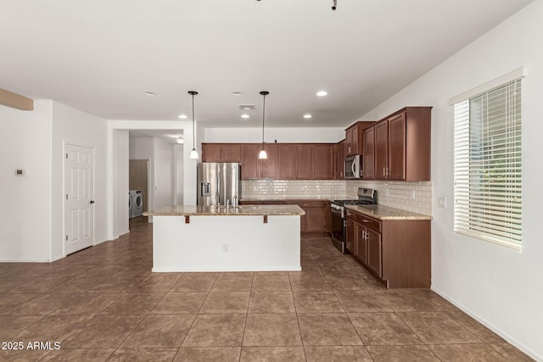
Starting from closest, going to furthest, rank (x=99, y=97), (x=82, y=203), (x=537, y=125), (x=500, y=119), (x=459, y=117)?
(x=537, y=125), (x=500, y=119), (x=459, y=117), (x=99, y=97), (x=82, y=203)

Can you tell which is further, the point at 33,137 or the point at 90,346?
the point at 33,137

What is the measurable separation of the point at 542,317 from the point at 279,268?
282cm

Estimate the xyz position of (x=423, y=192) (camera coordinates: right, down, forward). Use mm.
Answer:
(1901, 148, 3576)

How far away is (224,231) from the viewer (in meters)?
4.18

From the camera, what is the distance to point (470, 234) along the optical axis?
9.14 feet

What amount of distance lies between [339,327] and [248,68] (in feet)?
9.32

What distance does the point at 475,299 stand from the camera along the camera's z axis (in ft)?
8.86

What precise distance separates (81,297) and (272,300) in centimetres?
215

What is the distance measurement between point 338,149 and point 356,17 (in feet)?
14.9

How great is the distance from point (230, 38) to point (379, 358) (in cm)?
289

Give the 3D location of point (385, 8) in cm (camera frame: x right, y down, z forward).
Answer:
(86, -129, 215)

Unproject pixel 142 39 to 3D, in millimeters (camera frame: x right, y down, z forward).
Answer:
(-1164, -1283, 2594)

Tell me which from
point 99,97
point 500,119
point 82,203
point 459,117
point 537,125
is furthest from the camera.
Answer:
point 82,203

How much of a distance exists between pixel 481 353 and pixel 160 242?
3788 millimetres

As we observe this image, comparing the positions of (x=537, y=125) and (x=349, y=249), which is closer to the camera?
(x=537, y=125)

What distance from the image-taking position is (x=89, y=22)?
2.31 m

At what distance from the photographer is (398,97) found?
14.1 feet

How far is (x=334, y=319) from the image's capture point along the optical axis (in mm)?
2711

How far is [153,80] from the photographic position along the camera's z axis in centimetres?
369

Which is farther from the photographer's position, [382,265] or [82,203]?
[82,203]

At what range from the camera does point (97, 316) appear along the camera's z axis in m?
2.78

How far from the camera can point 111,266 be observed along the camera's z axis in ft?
14.3
